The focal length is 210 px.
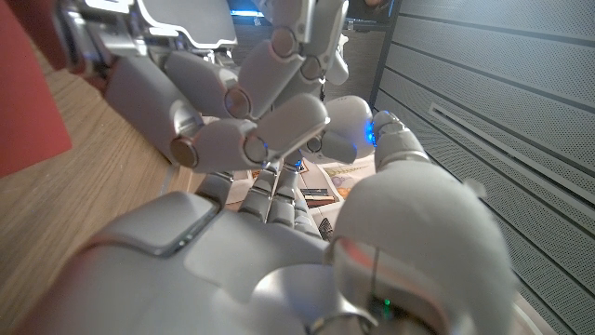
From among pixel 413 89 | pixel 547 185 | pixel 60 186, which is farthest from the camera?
pixel 413 89

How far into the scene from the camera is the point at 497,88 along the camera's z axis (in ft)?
3.714

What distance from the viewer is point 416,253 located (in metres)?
0.048

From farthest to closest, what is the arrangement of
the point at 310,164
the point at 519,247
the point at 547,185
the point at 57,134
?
1. the point at 519,247
2. the point at 547,185
3. the point at 310,164
4. the point at 57,134

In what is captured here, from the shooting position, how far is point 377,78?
6.492ft

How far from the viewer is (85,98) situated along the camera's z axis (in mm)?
224

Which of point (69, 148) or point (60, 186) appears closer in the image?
point (69, 148)

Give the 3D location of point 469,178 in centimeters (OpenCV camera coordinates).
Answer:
(107.8, 2.2, 132.8)

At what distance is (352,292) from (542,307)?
1681mm

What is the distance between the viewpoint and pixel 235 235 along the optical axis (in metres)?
0.069

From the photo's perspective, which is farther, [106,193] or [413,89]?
[413,89]

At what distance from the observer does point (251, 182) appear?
803 millimetres

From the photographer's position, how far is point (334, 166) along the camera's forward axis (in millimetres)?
889

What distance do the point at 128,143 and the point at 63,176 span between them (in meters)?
0.117

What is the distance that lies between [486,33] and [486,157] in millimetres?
641

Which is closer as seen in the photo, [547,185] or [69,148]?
[69,148]

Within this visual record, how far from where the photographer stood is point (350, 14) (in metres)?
1.665

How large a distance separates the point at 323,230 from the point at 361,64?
1708mm

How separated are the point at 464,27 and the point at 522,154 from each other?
762 millimetres

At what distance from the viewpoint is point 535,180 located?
1026 millimetres

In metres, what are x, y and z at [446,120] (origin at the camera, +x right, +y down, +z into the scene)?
(1.002, -0.344, 1.424)

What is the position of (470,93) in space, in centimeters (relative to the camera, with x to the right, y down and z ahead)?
(103.9, -45.9, 126.5)

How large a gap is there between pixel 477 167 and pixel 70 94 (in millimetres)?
1696
